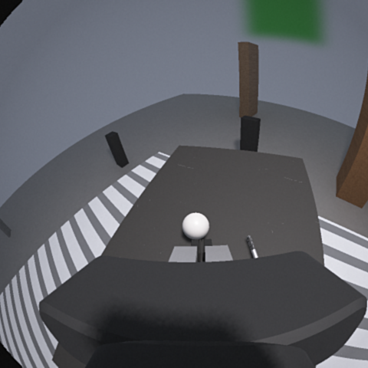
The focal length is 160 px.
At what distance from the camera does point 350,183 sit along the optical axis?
89.1 centimetres

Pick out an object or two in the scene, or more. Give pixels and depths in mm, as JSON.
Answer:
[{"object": "bolt", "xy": [252, 247], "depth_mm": 213}, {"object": "ball", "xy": [195, 226], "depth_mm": 231}]

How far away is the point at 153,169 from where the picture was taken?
432mm

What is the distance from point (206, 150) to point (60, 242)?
462 mm

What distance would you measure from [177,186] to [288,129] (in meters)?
2.723

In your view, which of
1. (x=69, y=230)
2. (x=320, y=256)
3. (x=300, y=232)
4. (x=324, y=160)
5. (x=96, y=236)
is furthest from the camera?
(x=324, y=160)

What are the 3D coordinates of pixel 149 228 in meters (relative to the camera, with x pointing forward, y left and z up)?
(0.288, 0.065, -0.082)

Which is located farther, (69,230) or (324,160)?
(324,160)

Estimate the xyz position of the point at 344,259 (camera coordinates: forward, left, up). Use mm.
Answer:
(150, -263, -131)

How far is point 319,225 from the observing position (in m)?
0.214

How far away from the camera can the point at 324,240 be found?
191 millimetres

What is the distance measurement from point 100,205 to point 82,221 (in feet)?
0.196

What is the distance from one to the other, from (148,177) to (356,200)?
1.801 meters

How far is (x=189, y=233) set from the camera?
23.4 centimetres

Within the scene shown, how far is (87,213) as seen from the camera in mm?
349

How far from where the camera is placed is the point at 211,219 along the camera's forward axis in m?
0.282

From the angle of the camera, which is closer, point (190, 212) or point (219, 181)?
point (190, 212)

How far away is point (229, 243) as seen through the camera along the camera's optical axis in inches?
9.39
